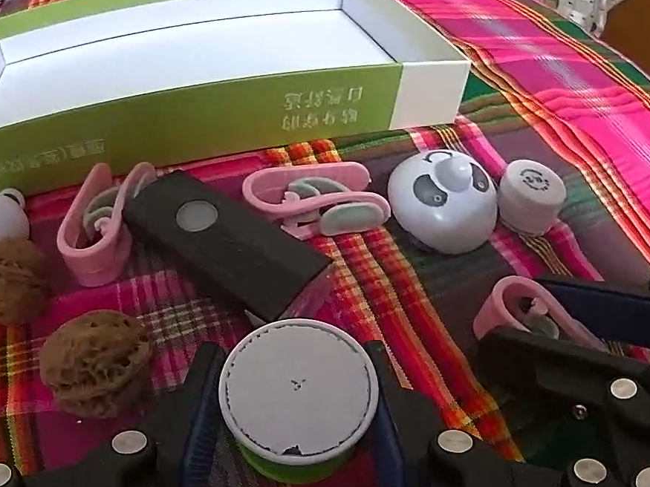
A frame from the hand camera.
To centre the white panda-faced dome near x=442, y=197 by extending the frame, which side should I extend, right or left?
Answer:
Right.
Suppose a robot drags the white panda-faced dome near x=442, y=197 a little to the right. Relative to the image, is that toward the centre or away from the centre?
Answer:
Away from the centre.
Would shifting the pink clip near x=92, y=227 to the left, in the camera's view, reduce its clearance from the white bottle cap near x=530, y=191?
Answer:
No.
